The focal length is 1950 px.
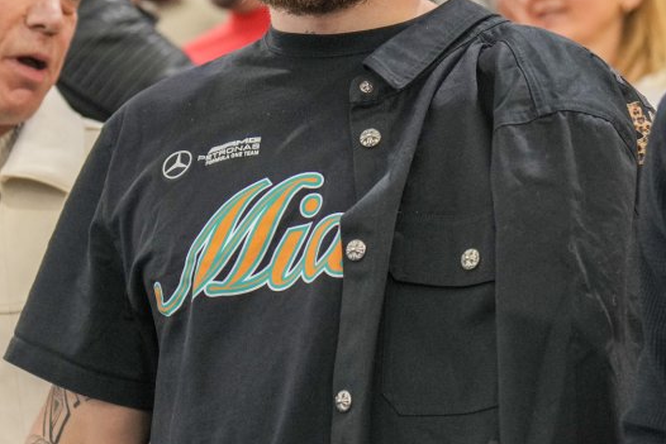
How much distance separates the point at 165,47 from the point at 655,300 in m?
1.89

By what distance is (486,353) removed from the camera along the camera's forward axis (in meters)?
2.65

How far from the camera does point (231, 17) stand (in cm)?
547

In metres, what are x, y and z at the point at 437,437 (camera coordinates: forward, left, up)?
(2.63, -0.14, -0.29)

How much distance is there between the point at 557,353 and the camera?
2.59m

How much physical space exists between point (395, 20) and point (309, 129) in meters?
0.25

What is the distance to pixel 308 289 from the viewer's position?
2.74 meters

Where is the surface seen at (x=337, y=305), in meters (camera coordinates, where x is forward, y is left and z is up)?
(2.72, -0.01, -0.12)

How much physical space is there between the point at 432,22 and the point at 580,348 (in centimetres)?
63

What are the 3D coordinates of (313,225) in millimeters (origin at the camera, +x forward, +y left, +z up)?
(2780, 28, -5)

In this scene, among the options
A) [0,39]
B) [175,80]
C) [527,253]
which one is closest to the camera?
[527,253]

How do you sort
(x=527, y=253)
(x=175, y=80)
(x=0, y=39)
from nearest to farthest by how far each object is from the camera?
(x=527, y=253) → (x=175, y=80) → (x=0, y=39)

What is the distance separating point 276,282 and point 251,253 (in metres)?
0.06

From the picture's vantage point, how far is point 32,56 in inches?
148

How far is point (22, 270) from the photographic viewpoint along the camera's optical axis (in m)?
3.57

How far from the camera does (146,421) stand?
3.10 m

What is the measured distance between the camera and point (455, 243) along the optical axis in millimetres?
2728

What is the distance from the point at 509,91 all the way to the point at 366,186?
25cm

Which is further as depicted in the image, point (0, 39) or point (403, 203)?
point (0, 39)

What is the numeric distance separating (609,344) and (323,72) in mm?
631

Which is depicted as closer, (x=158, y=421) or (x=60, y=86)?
(x=158, y=421)

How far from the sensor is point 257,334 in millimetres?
2771
